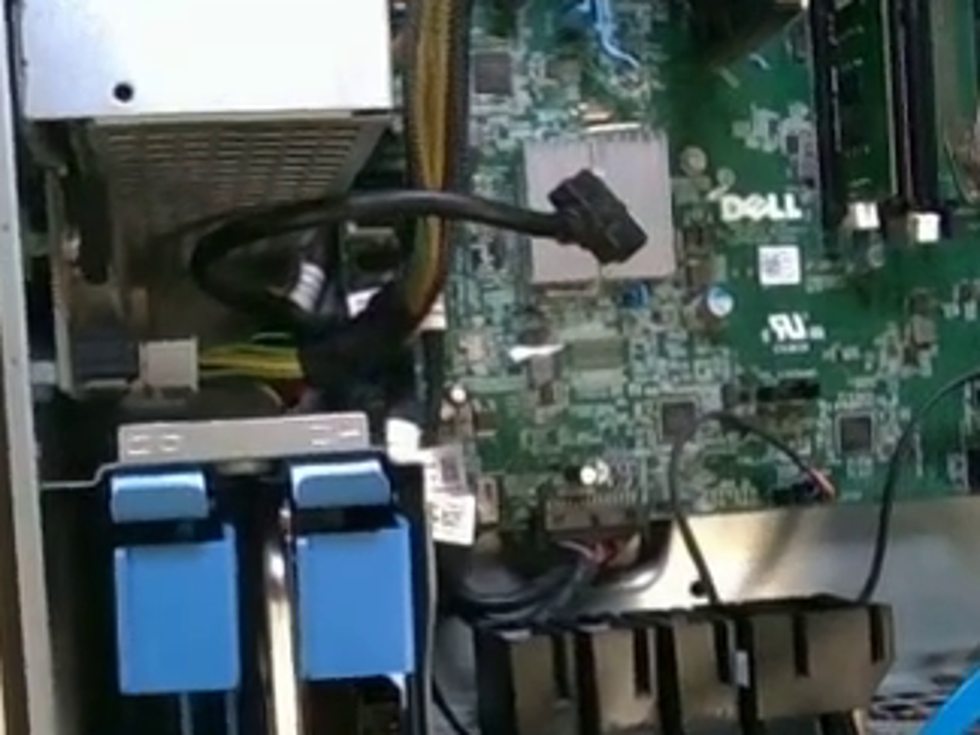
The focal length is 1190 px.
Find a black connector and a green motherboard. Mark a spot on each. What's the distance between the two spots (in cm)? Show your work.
Black connector: pixel (585, 201), depth: about 28.6 cm
Green motherboard: pixel (839, 267), depth: about 37.2 cm
Offset across the image: about 9.8 cm
Depth offset = 37.2 - 28.6 = 8.6 cm
Straight-line distance = sqrt(offset across the image^2 + depth offset^2) = sqrt(9.8^2 + 8.6^2) = 13.0 cm
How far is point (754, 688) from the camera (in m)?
0.29
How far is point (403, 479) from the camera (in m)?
0.22
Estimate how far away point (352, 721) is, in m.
0.22
